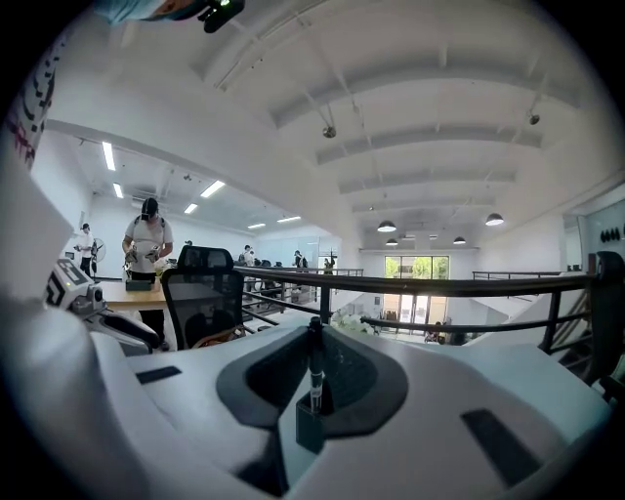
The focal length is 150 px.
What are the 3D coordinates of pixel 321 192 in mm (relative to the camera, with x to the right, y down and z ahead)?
(190, -1630, 3887)

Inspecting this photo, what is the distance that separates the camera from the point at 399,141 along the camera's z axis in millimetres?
2434

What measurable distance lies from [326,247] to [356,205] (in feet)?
6.568

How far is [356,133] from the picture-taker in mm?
2538

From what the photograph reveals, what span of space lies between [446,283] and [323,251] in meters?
4.621

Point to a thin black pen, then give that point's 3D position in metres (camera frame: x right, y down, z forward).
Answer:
(315,342), at (0.001, 0.067, 0.100)

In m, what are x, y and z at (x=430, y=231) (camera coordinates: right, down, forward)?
(4.541, -0.797, 4.930)

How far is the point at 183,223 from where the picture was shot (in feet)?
13.639

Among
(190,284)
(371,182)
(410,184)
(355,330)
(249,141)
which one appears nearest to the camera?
(355,330)

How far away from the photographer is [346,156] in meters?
3.077

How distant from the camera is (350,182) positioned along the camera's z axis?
434.7 centimetres

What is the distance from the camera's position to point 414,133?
2.223m

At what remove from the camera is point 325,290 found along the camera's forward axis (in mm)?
867

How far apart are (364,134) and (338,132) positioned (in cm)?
56.6

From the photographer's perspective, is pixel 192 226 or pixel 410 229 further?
pixel 410 229

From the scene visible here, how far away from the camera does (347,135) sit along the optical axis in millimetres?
2619

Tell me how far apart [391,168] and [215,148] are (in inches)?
156.90

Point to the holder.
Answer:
(309,427)

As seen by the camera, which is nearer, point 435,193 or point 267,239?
point 435,193
